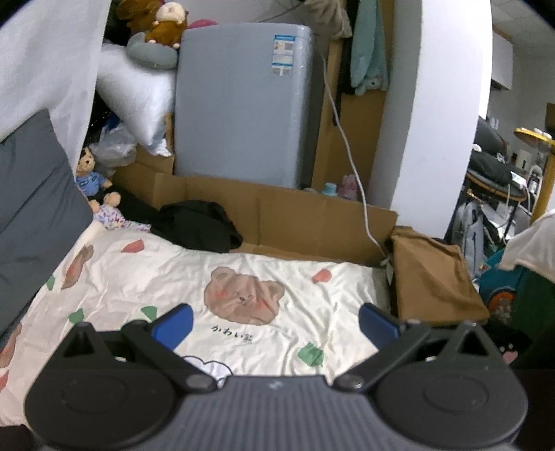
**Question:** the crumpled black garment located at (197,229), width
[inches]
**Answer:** Approximately 6.7 in.

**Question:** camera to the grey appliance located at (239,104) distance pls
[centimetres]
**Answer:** Approximately 73.8 cm.

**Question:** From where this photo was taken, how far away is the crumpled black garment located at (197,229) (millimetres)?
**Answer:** Approximately 809 mm.

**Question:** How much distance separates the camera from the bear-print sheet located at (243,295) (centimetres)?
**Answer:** Approximately 66.1 cm.

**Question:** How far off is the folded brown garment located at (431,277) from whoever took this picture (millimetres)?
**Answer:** Approximately 587 mm.

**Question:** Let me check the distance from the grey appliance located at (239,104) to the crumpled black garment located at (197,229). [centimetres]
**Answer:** Approximately 43.5 cm.

